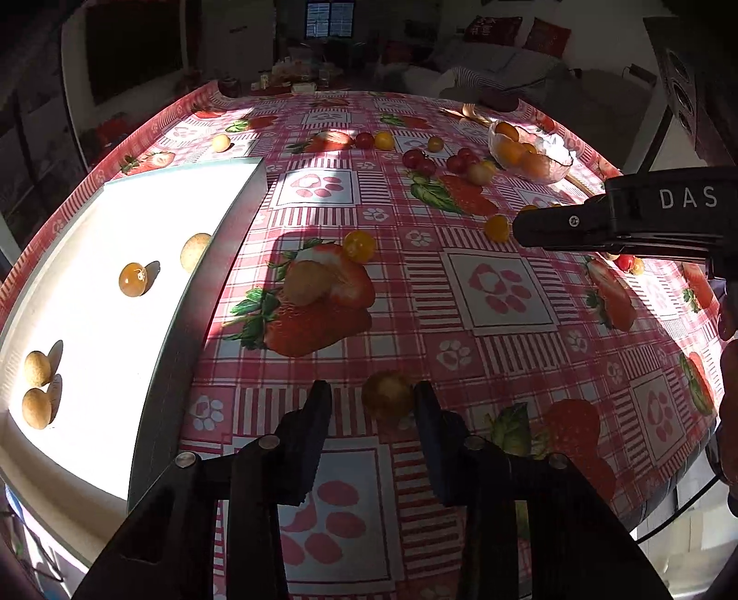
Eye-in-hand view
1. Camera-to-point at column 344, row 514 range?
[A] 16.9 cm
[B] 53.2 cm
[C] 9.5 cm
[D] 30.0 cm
[C] 9.5 cm
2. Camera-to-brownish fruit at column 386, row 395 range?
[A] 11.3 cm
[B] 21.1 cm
[A] 11.3 cm
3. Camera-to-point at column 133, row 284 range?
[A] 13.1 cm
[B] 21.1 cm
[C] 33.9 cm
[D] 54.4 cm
[A] 13.1 cm
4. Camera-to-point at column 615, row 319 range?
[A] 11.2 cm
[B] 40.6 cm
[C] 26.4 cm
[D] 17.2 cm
[D] 17.2 cm
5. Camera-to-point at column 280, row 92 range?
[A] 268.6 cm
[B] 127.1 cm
[B] 127.1 cm
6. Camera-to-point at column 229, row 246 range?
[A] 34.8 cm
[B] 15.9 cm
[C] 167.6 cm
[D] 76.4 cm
[B] 15.9 cm
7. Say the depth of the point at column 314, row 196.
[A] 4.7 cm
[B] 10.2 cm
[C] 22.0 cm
[C] 22.0 cm
